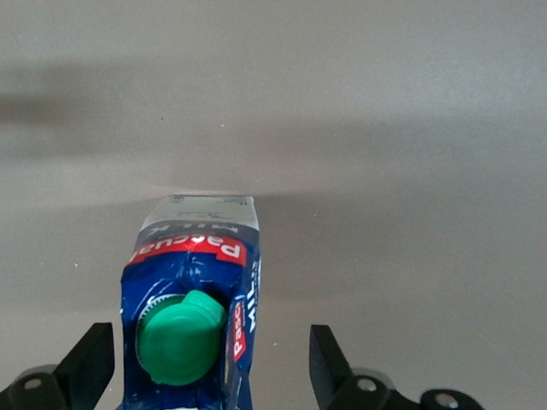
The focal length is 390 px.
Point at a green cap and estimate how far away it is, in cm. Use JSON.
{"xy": [179, 335], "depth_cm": 14.1}
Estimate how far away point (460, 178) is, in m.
0.33
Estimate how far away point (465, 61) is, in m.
0.31
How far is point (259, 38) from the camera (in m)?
0.30
